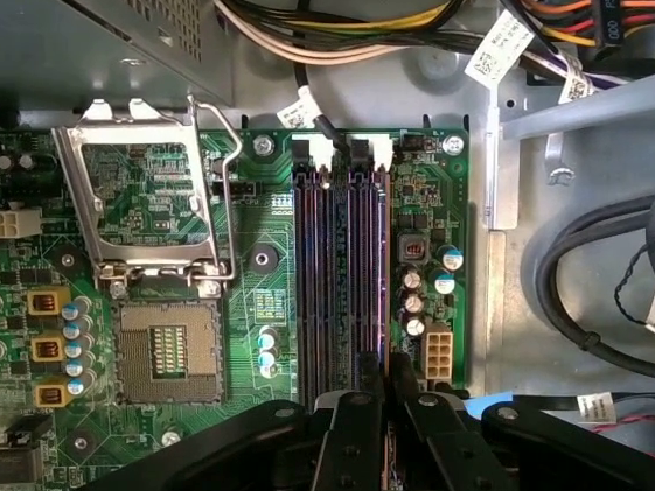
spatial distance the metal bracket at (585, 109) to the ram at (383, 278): 3 inches
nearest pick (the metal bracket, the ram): the metal bracket
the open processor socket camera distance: 7 inches
